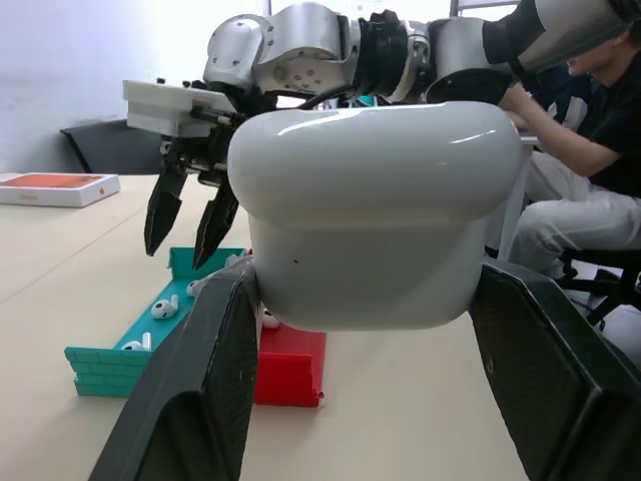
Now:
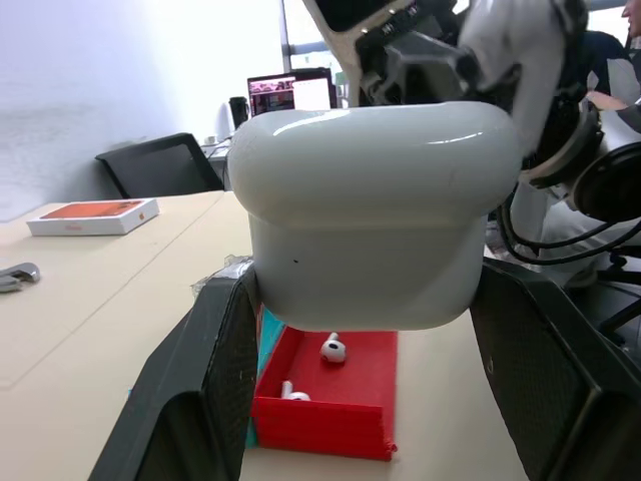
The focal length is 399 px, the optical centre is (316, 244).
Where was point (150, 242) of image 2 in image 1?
[107, 216]
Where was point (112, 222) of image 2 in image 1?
[71, 195]
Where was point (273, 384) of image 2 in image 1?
hidden
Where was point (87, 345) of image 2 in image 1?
[28, 307]
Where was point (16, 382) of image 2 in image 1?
out of view
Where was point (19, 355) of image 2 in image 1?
out of view
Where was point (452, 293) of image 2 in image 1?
on the gripper
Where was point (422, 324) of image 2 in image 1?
on the gripper
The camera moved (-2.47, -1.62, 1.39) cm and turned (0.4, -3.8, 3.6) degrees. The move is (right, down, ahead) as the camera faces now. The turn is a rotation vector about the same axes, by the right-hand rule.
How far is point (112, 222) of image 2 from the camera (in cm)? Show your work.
Same point in image 1: (71, 195)
Lens distortion: small
Corrected for the turn = (71, 195) rotated by (-0.4, 3.8, -3.6) degrees = (104, 214)
Shift in x = 104 - 112 = -8 px, too small to triangulate
Estimated depth: about 64.9 cm
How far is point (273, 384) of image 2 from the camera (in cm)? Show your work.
Same point in image 1: hidden, so can't triangulate
Estimated depth: about 26.1 cm
